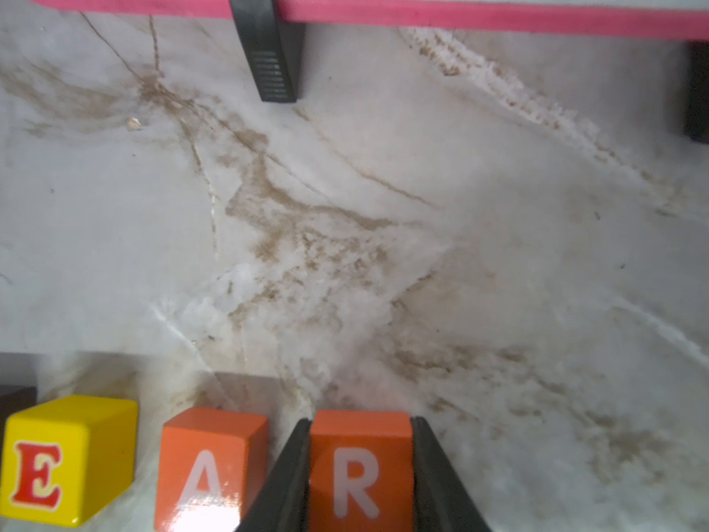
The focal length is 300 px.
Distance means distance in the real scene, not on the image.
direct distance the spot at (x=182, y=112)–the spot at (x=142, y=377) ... 9 cm
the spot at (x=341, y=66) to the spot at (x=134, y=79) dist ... 8 cm
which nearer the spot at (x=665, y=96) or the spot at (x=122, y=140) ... the spot at (x=665, y=96)
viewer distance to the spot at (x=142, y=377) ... 11 cm
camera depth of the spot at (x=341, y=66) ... 11 cm
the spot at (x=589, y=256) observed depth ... 9 cm
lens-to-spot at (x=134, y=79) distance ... 12 cm
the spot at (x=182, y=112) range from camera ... 12 cm
